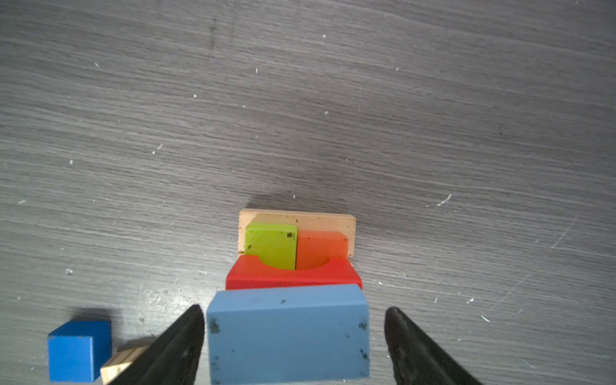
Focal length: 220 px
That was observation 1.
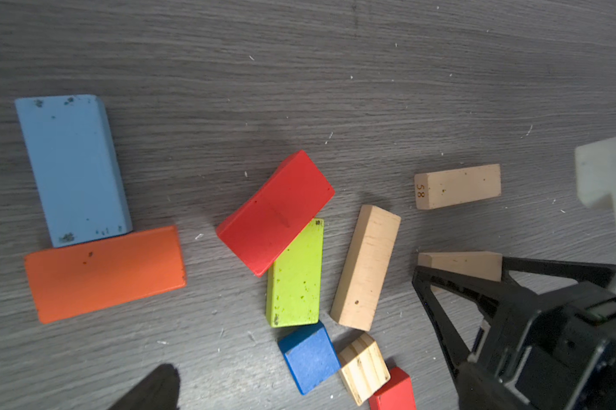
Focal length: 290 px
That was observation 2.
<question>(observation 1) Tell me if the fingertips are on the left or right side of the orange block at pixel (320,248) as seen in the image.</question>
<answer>left</answer>
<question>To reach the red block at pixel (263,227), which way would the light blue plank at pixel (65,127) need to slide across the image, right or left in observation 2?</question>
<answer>right</answer>
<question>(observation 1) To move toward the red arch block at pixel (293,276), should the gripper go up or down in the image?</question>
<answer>up</answer>
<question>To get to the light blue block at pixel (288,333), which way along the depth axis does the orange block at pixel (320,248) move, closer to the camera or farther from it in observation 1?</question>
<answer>closer</answer>
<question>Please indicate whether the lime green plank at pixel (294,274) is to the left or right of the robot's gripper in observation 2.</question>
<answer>left</answer>
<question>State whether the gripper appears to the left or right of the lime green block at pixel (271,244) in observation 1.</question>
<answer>right</answer>
